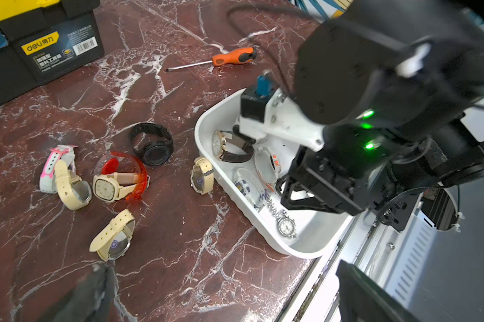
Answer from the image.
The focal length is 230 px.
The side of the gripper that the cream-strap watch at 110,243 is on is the left.
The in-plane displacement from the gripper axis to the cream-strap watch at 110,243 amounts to 14 cm to the left and 14 cm down.
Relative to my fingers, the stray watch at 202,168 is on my left.
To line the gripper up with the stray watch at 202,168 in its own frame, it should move 3 cm to the left and 8 cm down.
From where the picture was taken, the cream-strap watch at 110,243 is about 28 cm away.
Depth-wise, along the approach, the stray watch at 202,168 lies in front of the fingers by 19 cm.
